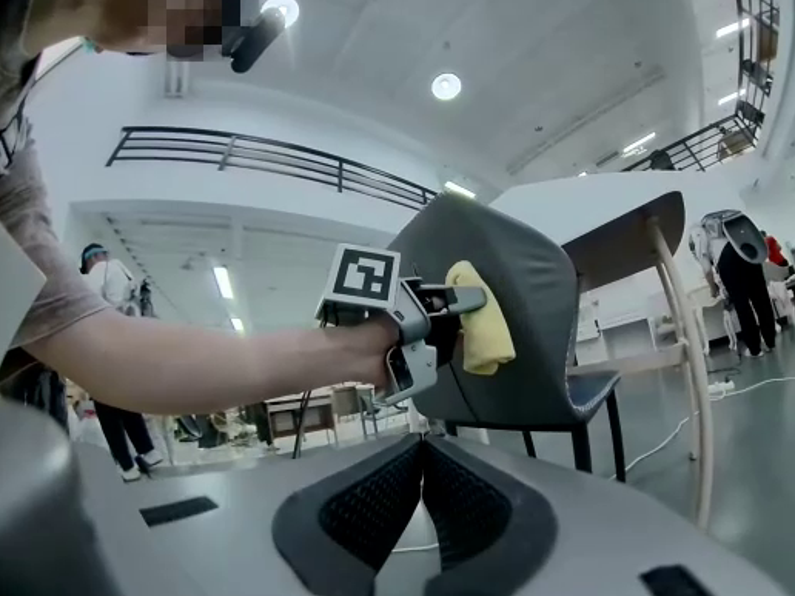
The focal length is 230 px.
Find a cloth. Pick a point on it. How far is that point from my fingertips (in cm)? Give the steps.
Where the fingertips would meet: at (410, 425), depth: about 10.7 cm
Cloth: at (483, 319), depth: about 29.5 cm
Forward = object depth - fingertip depth = 29.5 - 10.7 = 18.8 cm
Right of the fingertips: about 8.2 cm
Down from the fingertips: about -4.9 cm
Total distance = sqrt(forward^2 + right^2 + down^2) = sqrt(18.8^2 + 8.2^2 + (-4.9)^2) = 21.1 cm
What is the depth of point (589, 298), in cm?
289.3
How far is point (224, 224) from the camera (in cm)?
228.8
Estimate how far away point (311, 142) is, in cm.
295.8
